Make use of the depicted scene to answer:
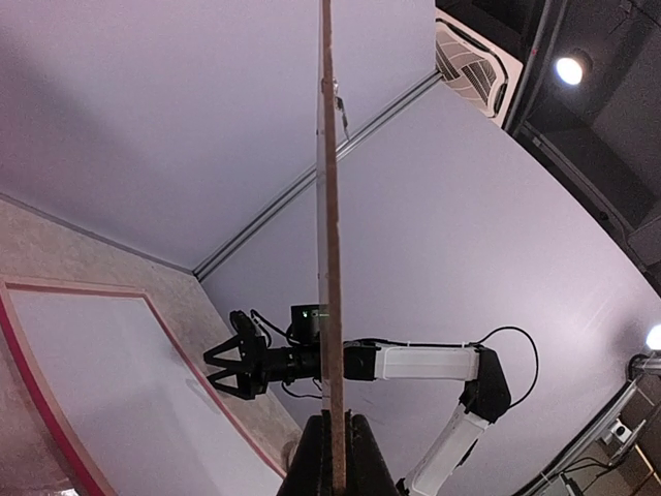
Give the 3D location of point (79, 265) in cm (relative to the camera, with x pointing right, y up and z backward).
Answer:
(-40.8, -2.7, -49.2)

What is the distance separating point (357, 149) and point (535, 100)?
7.944 ft

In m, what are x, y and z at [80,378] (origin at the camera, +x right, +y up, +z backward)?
(-0.293, -0.151, -0.336)

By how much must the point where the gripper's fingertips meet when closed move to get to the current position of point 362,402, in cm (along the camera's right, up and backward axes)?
(7.4, -32.9, -75.1)

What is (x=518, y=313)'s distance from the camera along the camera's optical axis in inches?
32.12

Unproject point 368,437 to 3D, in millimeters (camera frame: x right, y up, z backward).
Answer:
(9, -44, -77)

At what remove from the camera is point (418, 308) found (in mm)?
878

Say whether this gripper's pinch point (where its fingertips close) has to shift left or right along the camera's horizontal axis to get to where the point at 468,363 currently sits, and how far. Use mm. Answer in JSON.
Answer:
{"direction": "right", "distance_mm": 223}

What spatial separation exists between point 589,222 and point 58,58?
117.8 cm

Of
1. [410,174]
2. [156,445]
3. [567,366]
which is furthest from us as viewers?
[410,174]

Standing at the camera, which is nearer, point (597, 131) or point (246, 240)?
point (246, 240)

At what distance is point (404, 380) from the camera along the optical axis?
2.747 ft

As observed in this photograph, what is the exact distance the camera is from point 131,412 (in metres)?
0.375

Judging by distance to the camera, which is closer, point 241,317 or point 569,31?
point 241,317

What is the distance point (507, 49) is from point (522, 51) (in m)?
0.107

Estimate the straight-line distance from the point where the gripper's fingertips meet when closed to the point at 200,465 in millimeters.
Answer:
431

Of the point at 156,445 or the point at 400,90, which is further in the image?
the point at 400,90

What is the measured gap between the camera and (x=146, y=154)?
0.588 metres

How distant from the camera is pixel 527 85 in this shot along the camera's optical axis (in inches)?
89.29

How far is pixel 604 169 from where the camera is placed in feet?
8.280

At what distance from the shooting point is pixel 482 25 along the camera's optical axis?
84.46 inches

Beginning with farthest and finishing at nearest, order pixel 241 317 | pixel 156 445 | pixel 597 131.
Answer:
1. pixel 597 131
2. pixel 241 317
3. pixel 156 445

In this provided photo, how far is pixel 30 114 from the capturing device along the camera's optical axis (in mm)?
366

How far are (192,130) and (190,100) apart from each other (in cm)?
7.0

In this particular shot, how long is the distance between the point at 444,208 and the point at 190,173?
632mm

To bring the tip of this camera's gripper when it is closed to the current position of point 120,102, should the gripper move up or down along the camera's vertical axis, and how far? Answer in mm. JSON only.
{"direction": "up", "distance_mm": 278}

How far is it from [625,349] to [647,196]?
270.2 centimetres
